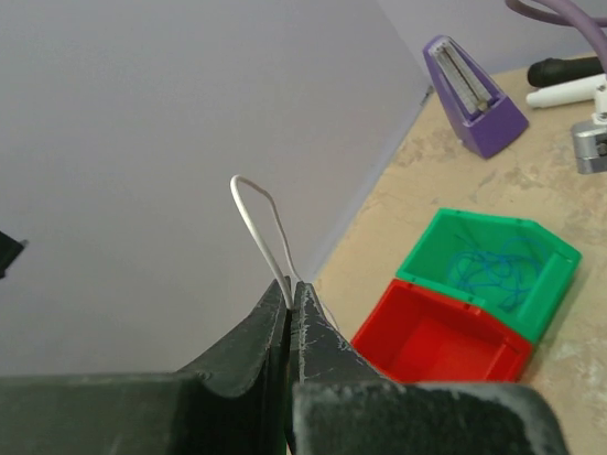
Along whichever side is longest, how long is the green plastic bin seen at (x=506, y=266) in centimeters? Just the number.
18.3

